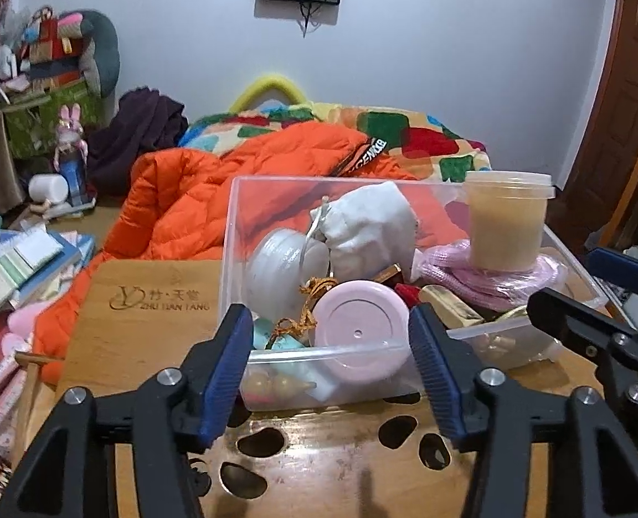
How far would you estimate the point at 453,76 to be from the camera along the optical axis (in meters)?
1.604

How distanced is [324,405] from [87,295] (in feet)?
0.679

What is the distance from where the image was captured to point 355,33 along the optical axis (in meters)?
1.429

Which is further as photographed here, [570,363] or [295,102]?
[295,102]

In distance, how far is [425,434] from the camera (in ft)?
0.617

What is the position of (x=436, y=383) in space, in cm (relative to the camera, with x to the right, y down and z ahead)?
(3.1, 3.4, 8.3)

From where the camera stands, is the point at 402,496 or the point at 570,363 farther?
the point at 570,363

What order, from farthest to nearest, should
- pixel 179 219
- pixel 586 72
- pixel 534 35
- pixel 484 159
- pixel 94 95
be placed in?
1. pixel 586 72
2. pixel 534 35
3. pixel 94 95
4. pixel 484 159
5. pixel 179 219

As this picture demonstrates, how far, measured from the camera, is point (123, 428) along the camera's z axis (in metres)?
0.064

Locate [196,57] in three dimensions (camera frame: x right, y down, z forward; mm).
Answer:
(-632, -995, 1418)

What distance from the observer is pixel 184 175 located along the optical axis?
1.419ft

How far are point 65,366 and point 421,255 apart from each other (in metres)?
0.290

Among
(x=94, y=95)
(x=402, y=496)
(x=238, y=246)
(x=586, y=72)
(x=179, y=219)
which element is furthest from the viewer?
(x=586, y=72)

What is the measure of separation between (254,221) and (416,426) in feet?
0.648

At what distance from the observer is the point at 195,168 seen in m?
0.426

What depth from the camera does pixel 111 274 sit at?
0.838 feet

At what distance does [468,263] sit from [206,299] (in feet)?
0.660

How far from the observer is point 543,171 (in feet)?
6.822

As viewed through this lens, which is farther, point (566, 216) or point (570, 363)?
point (566, 216)

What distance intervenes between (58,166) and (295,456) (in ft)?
3.501

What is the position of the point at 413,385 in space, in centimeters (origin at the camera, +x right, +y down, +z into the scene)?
(5.8, 8.1, 19.9)

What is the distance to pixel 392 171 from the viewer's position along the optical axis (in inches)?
18.48

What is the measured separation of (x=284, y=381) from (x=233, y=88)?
172.8 centimetres
